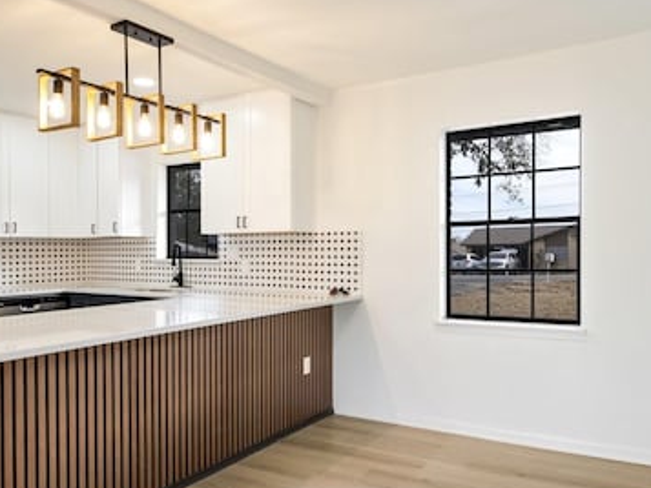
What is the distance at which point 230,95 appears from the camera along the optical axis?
4616 millimetres

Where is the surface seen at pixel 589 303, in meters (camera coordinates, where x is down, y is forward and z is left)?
(0.36, 3.45, -1.58)

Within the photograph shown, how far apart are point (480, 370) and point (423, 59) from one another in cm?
204

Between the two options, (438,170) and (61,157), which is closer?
(438,170)

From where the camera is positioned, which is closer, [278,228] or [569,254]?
[569,254]

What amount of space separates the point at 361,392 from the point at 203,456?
1457 mm

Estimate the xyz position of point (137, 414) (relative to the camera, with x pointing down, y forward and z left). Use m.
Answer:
(0.81, 2.83, 0.89)

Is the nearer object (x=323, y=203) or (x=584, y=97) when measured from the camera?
(x=584, y=97)

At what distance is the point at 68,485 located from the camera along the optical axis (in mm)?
2508

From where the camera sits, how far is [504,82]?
3.75m

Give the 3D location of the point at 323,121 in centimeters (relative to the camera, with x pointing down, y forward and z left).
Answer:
(-92, 448, 1)

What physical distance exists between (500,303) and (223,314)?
5.94ft

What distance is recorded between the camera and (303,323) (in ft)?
13.6

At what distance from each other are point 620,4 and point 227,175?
112 inches

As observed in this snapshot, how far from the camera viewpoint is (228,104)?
460 centimetres

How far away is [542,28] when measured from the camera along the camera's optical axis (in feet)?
10.5

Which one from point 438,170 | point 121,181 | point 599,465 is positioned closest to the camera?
point 599,465

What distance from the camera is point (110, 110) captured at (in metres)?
2.88

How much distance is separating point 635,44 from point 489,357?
2.05 meters

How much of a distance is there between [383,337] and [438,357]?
436 mm

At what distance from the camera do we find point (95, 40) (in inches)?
135

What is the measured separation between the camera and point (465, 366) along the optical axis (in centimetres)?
388

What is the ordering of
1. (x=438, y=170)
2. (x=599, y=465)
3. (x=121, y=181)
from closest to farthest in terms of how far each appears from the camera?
1. (x=599, y=465)
2. (x=438, y=170)
3. (x=121, y=181)
